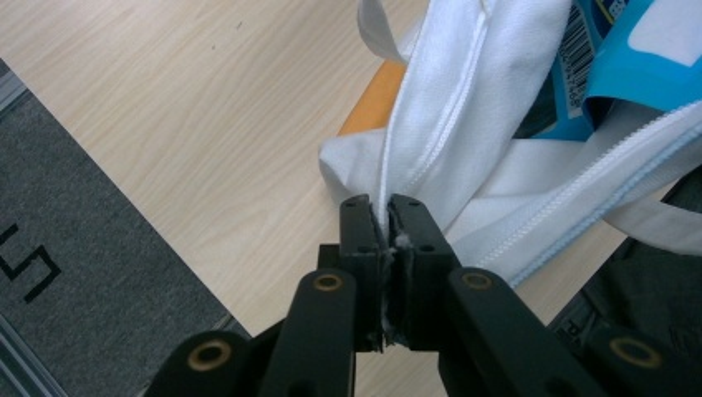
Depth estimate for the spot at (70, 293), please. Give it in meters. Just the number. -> 0.971
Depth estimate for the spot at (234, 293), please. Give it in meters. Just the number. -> 0.310
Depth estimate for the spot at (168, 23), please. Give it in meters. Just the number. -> 0.350
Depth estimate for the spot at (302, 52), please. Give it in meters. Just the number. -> 0.342
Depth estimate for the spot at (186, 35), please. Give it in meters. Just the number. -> 0.348
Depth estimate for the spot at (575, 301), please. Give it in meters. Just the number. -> 0.363
